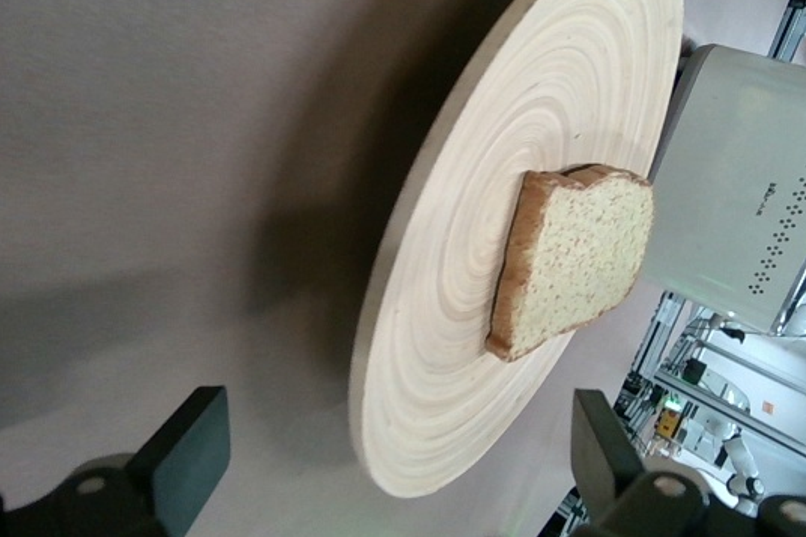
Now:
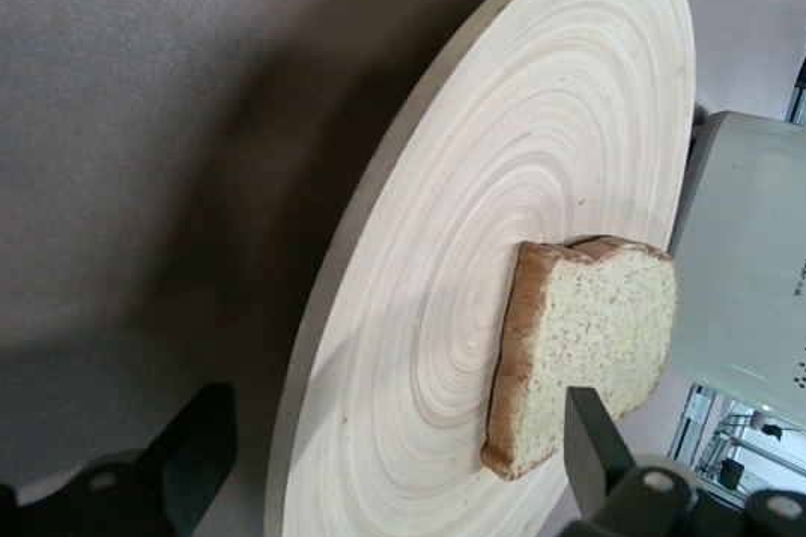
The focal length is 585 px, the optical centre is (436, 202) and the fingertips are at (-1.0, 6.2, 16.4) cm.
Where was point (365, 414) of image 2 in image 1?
[407, 307]
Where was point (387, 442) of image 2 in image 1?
[419, 330]
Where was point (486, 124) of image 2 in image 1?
[506, 81]
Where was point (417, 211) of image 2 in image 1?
[452, 154]
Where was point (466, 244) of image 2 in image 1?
[484, 175]
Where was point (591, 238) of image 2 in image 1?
[583, 166]
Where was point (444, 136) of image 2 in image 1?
[477, 97]
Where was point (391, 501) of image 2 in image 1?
[420, 374]
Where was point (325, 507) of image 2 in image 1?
[382, 373]
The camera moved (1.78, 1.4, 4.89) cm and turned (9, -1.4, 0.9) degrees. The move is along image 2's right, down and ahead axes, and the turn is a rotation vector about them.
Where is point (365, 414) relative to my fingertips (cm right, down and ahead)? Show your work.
In image 1: (407, 307)
Lens distortion: small
Without the rotation = (407, 307) rotated by (-9, 1.4, -0.9) degrees = (423, 406)
Parallax in x = 423 - 365 = 58 px
Pixels from centre = 423 - 436 = -13 px
Depth = (focal length * move right - pixels from centre * move ahead) / parallax = (585 * 1.78 - (-13) * 4.89) / 58 = (1041.3 - (-63.57)) / 58 = 1104.87 / 58 = 19.0 cm
Right of the camera = (x - centre x) * depth / focal length = (365 - 436) * 19.0 / 585 = -2.3 cm
Down from the camera = (y - centre y) * depth / focal length = (414 - 202) * 19.0 / 585 = 6.9 cm
Offset = (right, down, depth) - fingertips = (-2.3, 6.9, 19.0) - (-1.0, 6.2, 16.4) = (-1.3, 0.7, 2.6) cm
Between the fingers? no
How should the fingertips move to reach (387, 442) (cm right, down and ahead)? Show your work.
In image 1: (419, 330)
Lens distortion: small
Without the rotation = (419, 330) rotated by (-9, 1.4, -0.9) degrees = (436, 431)
Parallax in x = 436 - 387 = 49 px
Pixels from centre = 436 - 436 = 0 px
Depth = (focal length * move right - pixels from centre * move ahead) / parallax = (585 * 1.78 - 0 * 4.89) / 49 = (1041.3 - 0) / 49 = 1041.3 / 49 = 21.3 cm
Right of the camera = (x - centre x) * depth / focal length = (387 - 436) * 21.3 / 585 = -1.8 cm
Down from the camera = (y - centre y) * depth / focal length = (442 - 202) * 21.3 / 585 = 8.7 cm
Offset = (right, down, depth) - fingertips = (-1.8, 8.7, 21.3) - (-1.0, 6.2, 16.4) = (-0.8, 2.5, 4.9) cm
Between the fingers? no
